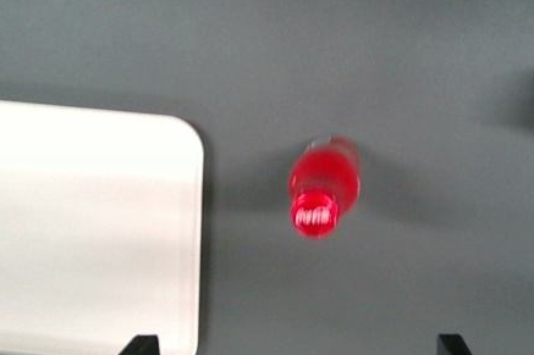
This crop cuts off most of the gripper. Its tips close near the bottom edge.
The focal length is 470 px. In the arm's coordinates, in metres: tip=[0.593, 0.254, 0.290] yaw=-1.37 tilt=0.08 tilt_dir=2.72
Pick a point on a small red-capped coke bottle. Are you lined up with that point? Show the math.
Small red-capped coke bottle: pixel (320, 186)
Going straight down, the gripper lands at: (316, 234)
Gap right in the image ≈ 0.002 m
Gap up in the image ≈ 0.025 m
Image right, in the arm's axes = (cos(yaw), sin(yaw)) = (cos(-1.37), sin(-1.37)) = (0.199, -0.980)
Image up, in the arm's axes = (-sin(yaw), cos(yaw)) = (0.980, 0.199)
Move = gap right · image right + gap up · image up = 0.002 · (0.199, -0.980) + 0.025 · (0.980, 0.199) = (0.025, 0.003) m
Target = tip + move = (0.593, 0.254) + (0.025, 0.003) = (0.618, 0.257) m
Length of the move = √(0.025² + 0.003²) = 0.025 m
Lined up (within 0.02 m)? 0.025 ≥ 0.02, so no
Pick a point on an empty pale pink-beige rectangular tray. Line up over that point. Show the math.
Empty pale pink-beige rectangular tray: pixel (50, 232)
Going straight down, the gripper lands at: (316, 234)
Gap right in the image ≈ -0.285 m
Gap up in the image ≈ -0.052 m
Image right, in the arm's axes = (cos(yaw), sin(yaw)) = (cos(-1.37), sin(-1.37)) = (0.199, -0.980)
Image up, in the arm's axes = (-sin(yaw), cos(yaw)) = (0.980, 0.199)
Move = gap right · image right + gap up · image up = -0.285 · (0.199, -0.980) + (-0.052) · (0.980, 0.199) = (-0.108, 0.269) m
Target = tip + move = (0.593, 0.254) + (-0.108, 0.269) = (0.485, 0.523) m
Length of the move = √((-0.108)² + 0.269²) = 0.290 m
Lined up before the move (within 0.02 m)? 0.290 ≥ 0.02, so no
